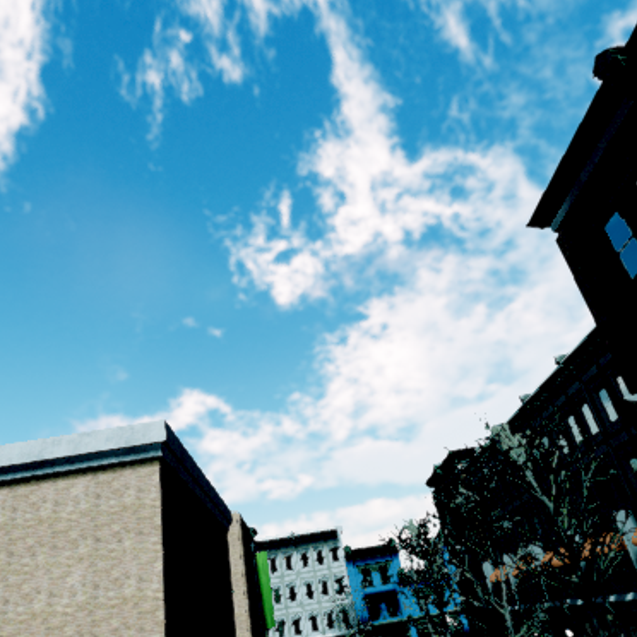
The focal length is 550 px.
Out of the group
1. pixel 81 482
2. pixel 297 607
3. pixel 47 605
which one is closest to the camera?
pixel 47 605

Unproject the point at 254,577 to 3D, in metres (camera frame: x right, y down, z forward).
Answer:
(-4.76, 18.80, 39.28)

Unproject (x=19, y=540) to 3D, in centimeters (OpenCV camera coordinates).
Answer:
(-814, 603, 1447)

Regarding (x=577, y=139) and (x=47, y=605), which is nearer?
(x=47, y=605)

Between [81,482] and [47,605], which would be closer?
[47,605]

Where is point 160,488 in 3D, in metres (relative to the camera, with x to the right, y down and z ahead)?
(-4.50, 4.82, 15.19)

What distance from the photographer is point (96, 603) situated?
542 inches

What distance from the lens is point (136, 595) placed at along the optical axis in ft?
45.5

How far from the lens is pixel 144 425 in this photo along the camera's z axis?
15.8 m

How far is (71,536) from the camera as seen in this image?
14.5 metres

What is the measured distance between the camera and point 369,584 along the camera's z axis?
5672cm

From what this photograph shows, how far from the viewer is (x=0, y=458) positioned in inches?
602

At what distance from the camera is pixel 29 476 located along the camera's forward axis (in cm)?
1530

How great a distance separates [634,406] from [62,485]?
15.5 metres

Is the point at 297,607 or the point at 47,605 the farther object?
the point at 297,607

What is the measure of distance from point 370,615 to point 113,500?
48.6 meters

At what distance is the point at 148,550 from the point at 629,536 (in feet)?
61.8

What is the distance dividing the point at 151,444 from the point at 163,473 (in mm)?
958

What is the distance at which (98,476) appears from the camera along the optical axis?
50.3 ft

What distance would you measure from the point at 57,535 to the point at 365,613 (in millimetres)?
48708

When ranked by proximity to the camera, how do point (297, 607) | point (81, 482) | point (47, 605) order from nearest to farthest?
point (47, 605)
point (81, 482)
point (297, 607)

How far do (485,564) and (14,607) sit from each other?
3470 centimetres

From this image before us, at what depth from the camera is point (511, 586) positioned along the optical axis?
3790cm
